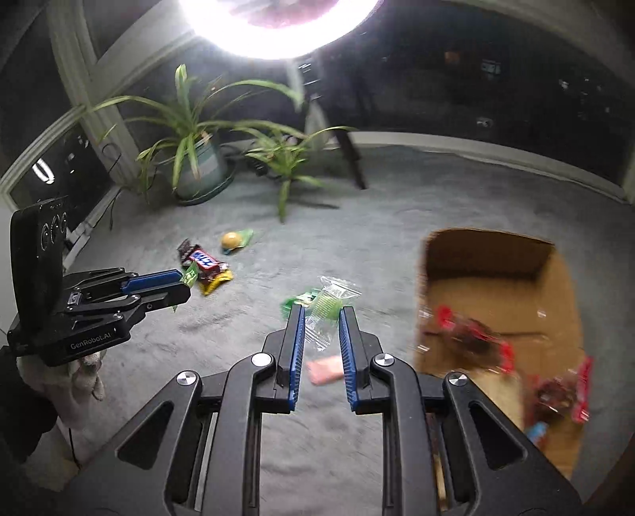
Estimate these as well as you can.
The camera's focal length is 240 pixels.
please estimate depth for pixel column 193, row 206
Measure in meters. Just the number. 0.442
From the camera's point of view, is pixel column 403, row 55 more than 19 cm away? yes
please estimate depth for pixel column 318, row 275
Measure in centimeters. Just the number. 28.8
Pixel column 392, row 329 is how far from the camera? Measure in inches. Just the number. 9.0
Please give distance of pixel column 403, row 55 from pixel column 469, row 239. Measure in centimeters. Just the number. 35.2
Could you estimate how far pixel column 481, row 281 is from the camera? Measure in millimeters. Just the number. 231
